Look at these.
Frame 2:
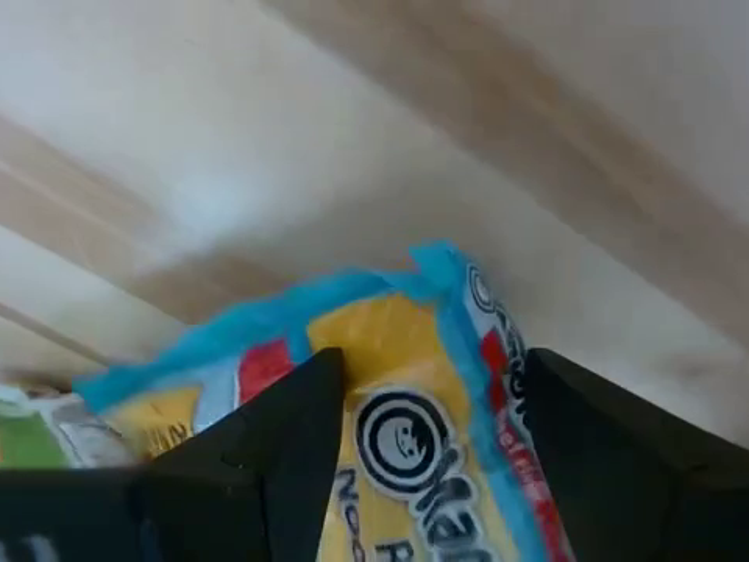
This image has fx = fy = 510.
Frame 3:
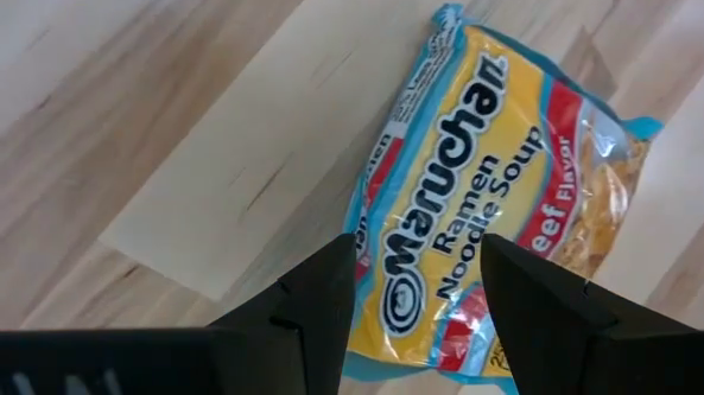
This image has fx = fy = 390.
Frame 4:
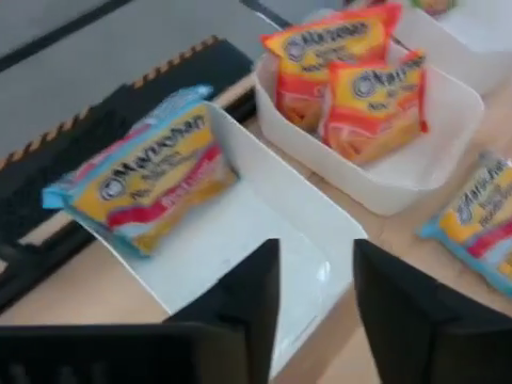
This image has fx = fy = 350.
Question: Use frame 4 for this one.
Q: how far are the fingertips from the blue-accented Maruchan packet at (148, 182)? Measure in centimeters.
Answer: 18.8 cm

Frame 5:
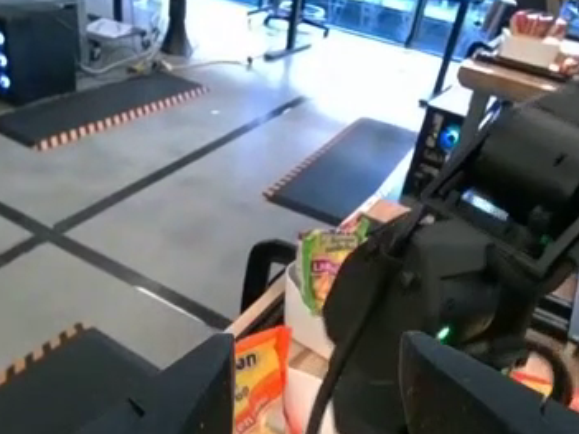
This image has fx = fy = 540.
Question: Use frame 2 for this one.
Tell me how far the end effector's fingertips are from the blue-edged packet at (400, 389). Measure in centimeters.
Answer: 1.4 cm

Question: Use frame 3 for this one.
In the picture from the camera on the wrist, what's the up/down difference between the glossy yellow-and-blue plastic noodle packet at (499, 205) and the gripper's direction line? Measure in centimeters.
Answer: 0.3 cm up

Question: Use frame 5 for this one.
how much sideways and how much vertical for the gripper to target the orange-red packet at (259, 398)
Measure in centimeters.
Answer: 1.8 cm left; 20.4 cm down

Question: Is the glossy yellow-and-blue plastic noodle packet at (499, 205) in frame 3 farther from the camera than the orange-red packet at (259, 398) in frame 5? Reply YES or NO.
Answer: NO

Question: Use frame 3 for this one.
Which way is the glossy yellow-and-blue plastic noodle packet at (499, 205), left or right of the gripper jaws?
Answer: right

